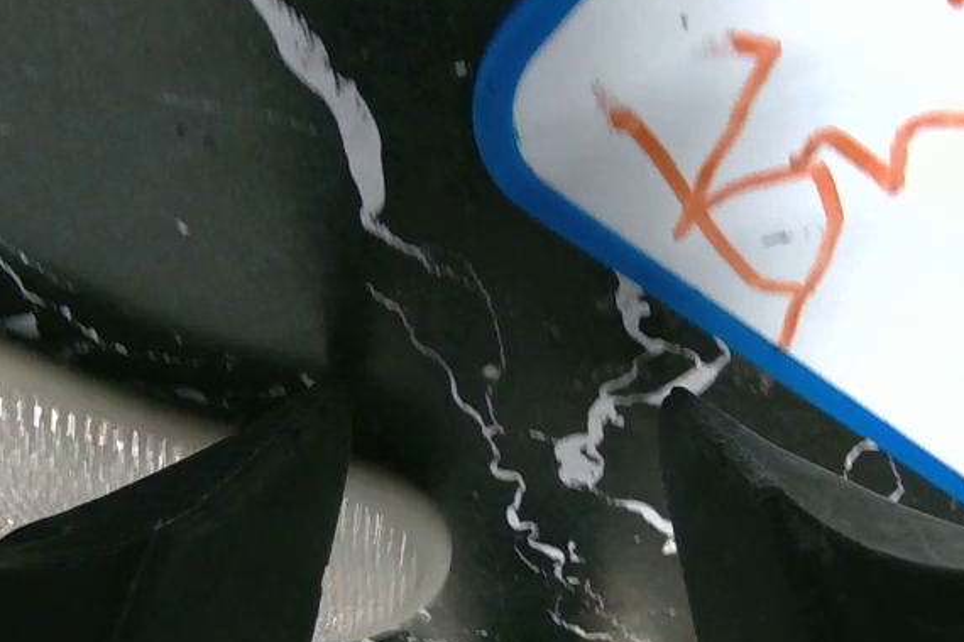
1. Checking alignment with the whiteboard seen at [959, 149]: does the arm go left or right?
right
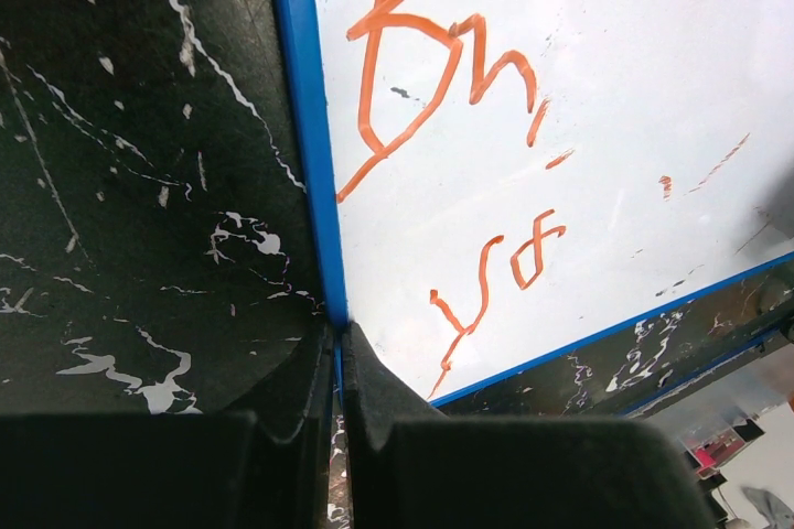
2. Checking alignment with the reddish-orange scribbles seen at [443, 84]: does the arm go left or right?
right
